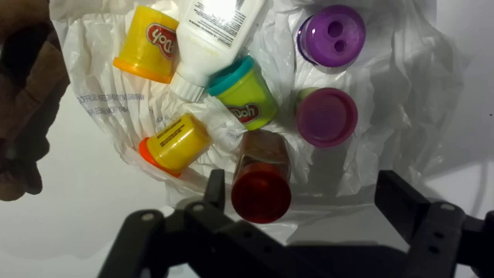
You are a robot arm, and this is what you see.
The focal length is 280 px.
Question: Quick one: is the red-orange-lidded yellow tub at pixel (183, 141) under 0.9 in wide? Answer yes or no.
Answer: no

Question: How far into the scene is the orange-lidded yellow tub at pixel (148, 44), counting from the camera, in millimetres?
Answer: I'd say 240 mm.

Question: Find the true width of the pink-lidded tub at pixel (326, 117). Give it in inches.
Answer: It's about 2.1 in across.

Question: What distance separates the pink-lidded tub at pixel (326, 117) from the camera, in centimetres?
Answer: I'd estimate 24.5 cm.

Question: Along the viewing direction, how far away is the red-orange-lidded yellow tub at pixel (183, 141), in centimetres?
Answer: The camera is 26.5 cm from the red-orange-lidded yellow tub at pixel (183, 141).

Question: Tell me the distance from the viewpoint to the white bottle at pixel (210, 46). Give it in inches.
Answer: 9.5 in.

